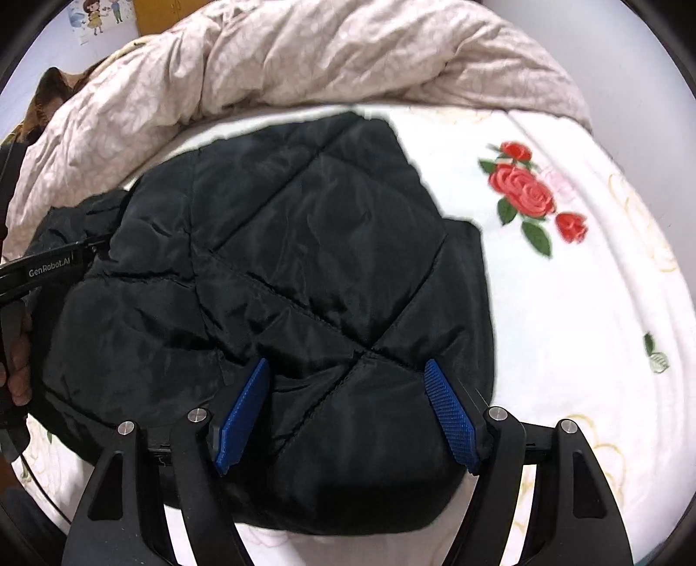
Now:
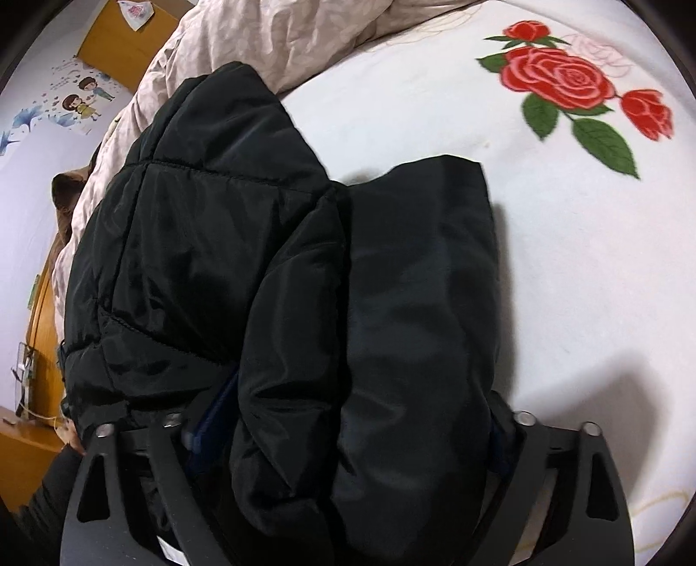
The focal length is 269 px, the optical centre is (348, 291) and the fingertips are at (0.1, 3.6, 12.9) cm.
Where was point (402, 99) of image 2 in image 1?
[422, 166]
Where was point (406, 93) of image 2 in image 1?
[425, 162]
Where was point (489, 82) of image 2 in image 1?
[481, 179]
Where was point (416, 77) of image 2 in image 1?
[434, 153]
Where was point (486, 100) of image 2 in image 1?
[477, 190]
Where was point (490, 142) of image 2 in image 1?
[474, 217]
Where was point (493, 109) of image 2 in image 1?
[480, 198]
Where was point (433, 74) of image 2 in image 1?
[446, 157]
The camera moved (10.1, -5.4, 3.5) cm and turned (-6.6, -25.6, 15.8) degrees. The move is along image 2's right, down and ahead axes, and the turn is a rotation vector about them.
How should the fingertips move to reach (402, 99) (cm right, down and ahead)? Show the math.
Same point in image 1: (422, 166)
Lens distortion: noticeable, but triangulation still works here
Corrected for the turn = (422, 166) rotated by (6.6, 25.6, -15.8) degrees = (532, 48)
Parallax in x = 532 - 402 = 130 px
Pixels from centre = 532 - 348 = 184 px
Depth = (focal length · move right - pixels from centre · move ahead) / parallax = (269 · 10.1 - 184 · 3.5) / 130 = (2716.9 - 644) / 130 = 2072.9 / 130 = 15.9 cm
Right of the camera ≈ 4.0 cm
Down from the camera ≈ -14.2 cm
From the fingertips = (right, down, depth) - fingertips = (4.0, -14.2, 15.9) - (0.1, 3.6, 12.9) = (3.9, -17.8, 3.0) cm
Is that point where the fingertips would close? no
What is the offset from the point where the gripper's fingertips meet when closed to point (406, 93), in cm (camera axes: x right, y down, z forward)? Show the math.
Same point in image 1: (425, 162)
Lens distortion: noticeable, but triangulation still works here
Corrected for the turn = (425, 162) rotated by (6.6, 25.6, -15.8) degrees = (535, 40)
Parallax in x = 535 - 406 = 129 px
Pixels from centre = 535 - 348 = 187 px
Depth = (focal length · move right - pixels from centre · move ahead) / parallax = (269 · 10.1 - 187 · 3.5) / 129 = (2716.9 - 654.5) / 129 = 2062.4 / 129 = 16.0 cm
Right of the camera ≈ 4.4 cm
Down from the camera ≈ -15.1 cm
From the fingertips = (right, down, depth) - fingertips = (4.4, -15.1, 16.0) - (0.1, 3.6, 12.9) = (4.3, -18.7, 3.1) cm
Is that point where the fingertips would close? no
